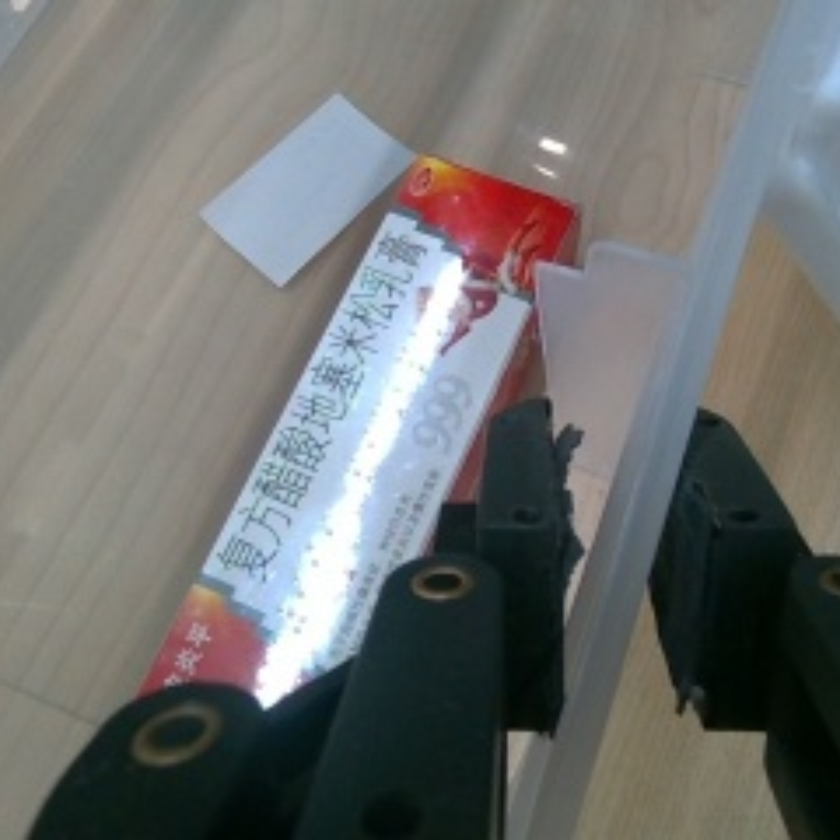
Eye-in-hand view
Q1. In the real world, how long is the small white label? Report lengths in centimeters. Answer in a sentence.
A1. At full length, the small white label measures close to 5.1 cm.

